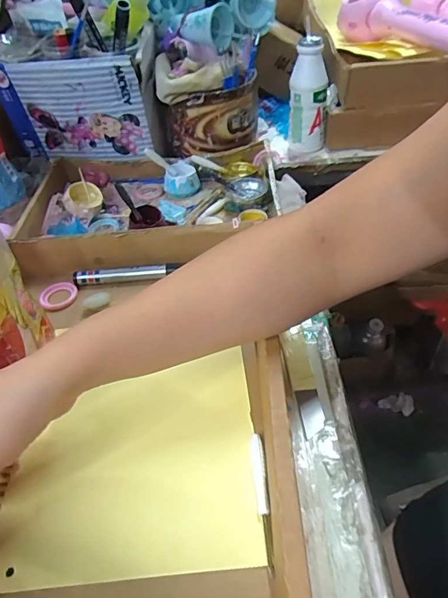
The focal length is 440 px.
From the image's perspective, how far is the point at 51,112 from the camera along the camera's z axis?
519 mm

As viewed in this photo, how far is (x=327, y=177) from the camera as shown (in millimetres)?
632

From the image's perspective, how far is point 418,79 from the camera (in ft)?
1.864

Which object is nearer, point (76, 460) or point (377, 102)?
point (76, 460)

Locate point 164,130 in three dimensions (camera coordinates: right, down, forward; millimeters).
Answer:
(-83, -235, 592)

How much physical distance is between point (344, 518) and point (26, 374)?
217 mm

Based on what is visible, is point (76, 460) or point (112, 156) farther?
point (112, 156)

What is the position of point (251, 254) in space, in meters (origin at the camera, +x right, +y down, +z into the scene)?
(0.018, -0.030, 0.295)

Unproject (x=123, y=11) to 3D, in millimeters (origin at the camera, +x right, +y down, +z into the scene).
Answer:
(-103, -294, 431)

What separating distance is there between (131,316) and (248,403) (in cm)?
11.8

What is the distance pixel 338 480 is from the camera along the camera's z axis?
0.982 ft

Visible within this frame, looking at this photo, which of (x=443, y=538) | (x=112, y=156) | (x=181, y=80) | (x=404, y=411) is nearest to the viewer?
(x=443, y=538)

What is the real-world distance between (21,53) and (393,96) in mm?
476

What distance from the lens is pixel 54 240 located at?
0.442 meters

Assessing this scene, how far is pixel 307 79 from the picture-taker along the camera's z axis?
0.568 m

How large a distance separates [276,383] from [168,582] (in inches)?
5.13

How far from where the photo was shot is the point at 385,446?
1.080m

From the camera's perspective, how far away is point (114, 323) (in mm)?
277

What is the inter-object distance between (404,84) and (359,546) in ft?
1.802

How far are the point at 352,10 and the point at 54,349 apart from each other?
740mm

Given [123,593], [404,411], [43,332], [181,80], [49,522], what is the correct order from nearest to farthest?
1. [123,593]
2. [49,522]
3. [43,332]
4. [181,80]
5. [404,411]

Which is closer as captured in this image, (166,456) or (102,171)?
(166,456)

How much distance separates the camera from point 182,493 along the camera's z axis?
11.60 inches
